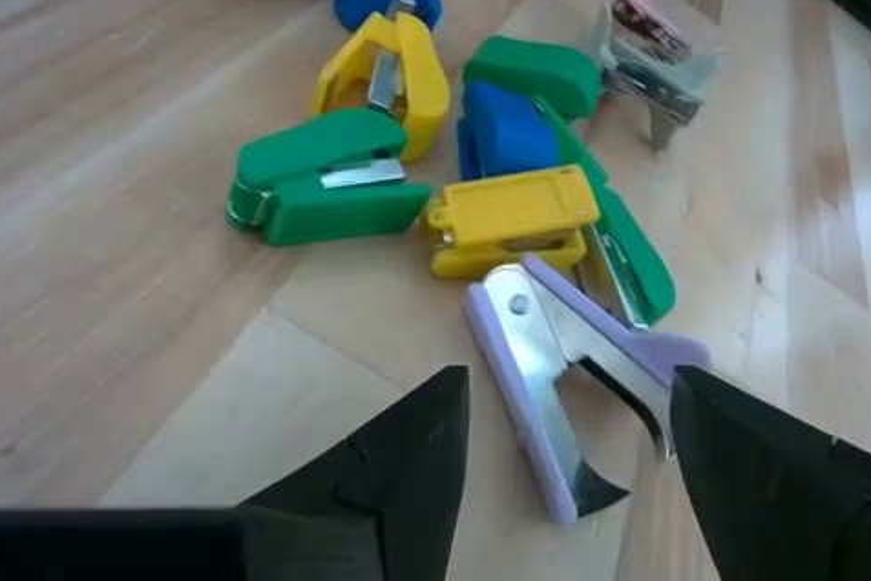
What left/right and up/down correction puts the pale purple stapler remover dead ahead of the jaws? Left 5mm and up 3mm.
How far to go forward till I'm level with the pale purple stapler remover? 20mm.
